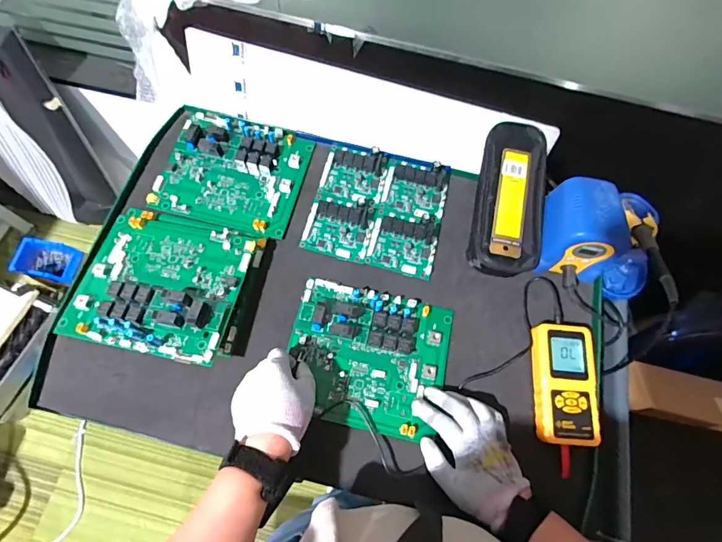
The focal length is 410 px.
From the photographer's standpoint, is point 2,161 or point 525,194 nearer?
point 525,194

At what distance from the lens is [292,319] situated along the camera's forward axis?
21.09 inches

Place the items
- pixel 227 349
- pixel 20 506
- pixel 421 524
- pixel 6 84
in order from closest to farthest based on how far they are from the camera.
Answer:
pixel 421 524 → pixel 227 349 → pixel 6 84 → pixel 20 506

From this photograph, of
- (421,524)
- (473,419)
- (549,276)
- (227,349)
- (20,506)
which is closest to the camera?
(421,524)

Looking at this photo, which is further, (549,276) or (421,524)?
(549,276)

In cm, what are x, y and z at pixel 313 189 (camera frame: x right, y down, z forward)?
(-7.1, -12.0, 59.9)

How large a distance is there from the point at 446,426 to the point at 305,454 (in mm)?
174

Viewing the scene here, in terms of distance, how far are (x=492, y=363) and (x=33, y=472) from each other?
1383mm

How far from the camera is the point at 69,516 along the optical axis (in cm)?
115.9

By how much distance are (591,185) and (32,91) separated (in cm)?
129.2

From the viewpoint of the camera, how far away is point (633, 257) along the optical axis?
1.968 feet

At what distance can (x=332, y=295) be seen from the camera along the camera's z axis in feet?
1.798

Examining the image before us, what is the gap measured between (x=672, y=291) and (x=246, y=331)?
0.507 meters

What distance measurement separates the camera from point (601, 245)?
490 mm

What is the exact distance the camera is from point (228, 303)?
49.1 centimetres

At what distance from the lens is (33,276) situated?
1.177 m

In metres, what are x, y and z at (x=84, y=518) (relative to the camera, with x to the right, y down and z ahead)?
(-0.796, 0.711, 1.169)

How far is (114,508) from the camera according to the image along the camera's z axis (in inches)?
46.73

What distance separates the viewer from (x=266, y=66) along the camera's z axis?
894 mm

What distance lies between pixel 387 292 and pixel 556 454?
28.4 centimetres

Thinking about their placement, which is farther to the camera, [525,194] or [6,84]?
[6,84]

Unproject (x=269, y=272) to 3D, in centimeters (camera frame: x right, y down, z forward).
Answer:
(-12.6, 0.2, 55.5)

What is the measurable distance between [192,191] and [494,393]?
0.501m
